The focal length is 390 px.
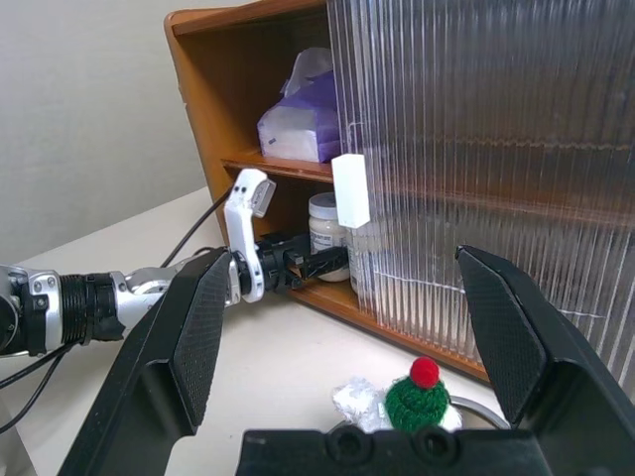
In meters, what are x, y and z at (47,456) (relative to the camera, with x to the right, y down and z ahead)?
(-0.212, 0.176, 0.311)

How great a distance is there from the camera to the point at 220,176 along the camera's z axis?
437 millimetres

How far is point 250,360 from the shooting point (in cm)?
37.6

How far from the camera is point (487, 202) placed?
245mm

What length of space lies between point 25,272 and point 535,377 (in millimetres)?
339

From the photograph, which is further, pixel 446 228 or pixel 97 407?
pixel 446 228

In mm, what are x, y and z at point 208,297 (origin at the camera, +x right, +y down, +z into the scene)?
(-24, 14, 91)

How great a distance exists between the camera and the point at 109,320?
1.035 ft

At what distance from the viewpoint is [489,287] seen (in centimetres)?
9.1

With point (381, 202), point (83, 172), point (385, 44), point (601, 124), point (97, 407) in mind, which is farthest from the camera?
point (83, 172)

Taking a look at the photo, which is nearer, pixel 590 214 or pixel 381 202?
pixel 590 214

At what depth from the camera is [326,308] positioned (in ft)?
1.302

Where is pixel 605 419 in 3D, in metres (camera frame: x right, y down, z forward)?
(0.046, 0.029, 0.061)

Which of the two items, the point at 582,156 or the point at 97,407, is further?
the point at 582,156

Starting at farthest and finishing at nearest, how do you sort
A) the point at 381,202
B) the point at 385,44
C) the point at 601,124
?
the point at 381,202 > the point at 385,44 > the point at 601,124

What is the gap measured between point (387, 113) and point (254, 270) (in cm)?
19.6

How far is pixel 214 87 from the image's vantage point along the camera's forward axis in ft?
1.347

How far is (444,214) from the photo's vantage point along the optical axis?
268 mm

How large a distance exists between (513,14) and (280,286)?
29.7cm

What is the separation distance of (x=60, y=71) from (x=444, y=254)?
1.003 metres

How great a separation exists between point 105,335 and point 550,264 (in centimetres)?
33.2

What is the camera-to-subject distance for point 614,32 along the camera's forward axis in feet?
0.581

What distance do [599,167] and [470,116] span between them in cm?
7.2
